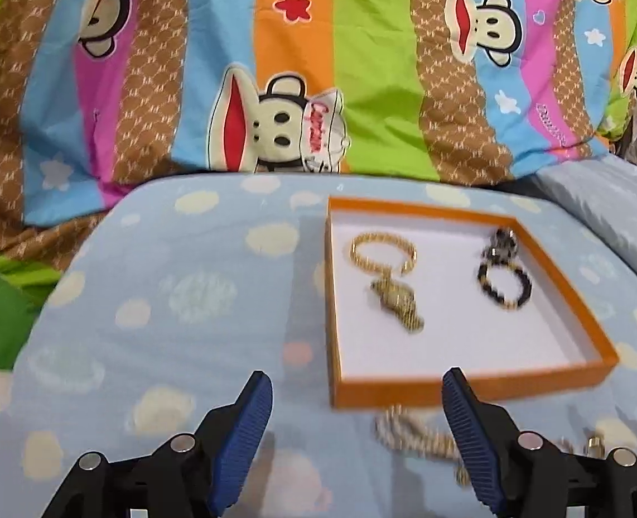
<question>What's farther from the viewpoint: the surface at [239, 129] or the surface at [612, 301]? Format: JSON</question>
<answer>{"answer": "surface at [239, 129]"}</answer>
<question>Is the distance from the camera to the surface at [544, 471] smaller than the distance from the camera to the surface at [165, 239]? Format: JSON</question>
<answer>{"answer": true}</answer>
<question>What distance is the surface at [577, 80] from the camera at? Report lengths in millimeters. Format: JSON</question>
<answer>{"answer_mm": 595}</answer>
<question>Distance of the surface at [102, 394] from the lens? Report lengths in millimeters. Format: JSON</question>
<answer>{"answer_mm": 170}</answer>
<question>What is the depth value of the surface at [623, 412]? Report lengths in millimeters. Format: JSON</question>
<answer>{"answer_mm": 161}</answer>
